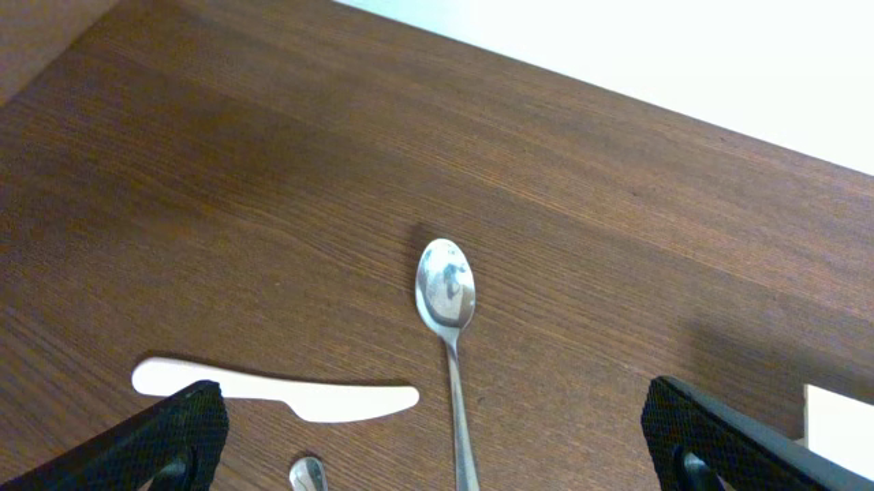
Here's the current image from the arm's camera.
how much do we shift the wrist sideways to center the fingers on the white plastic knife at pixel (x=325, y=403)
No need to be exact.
7 centimeters to the left
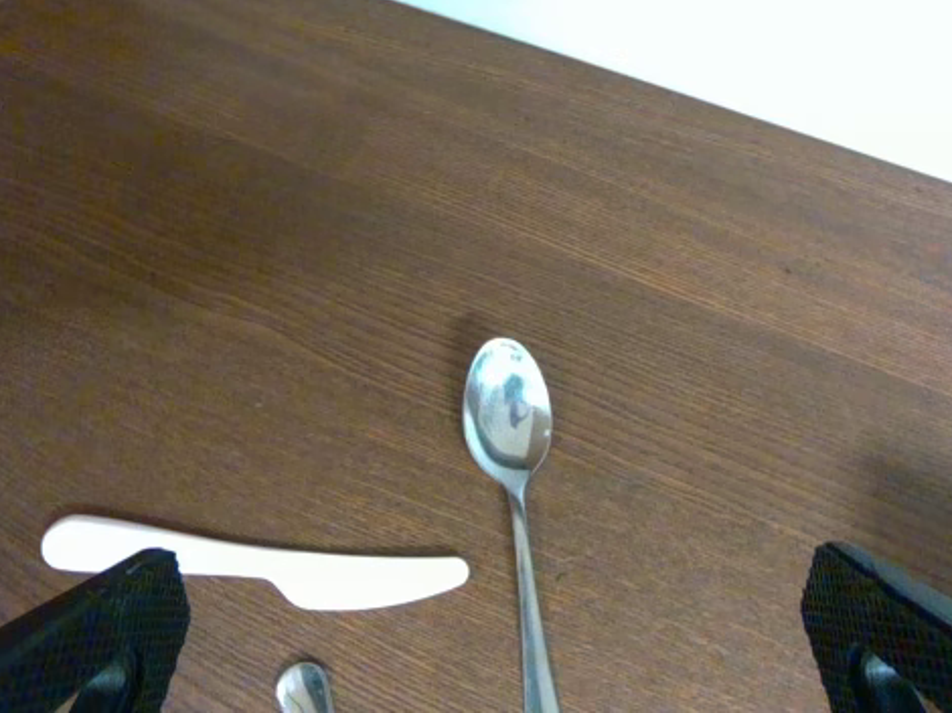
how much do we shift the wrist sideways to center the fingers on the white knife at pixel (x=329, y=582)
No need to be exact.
7 centimeters to the left
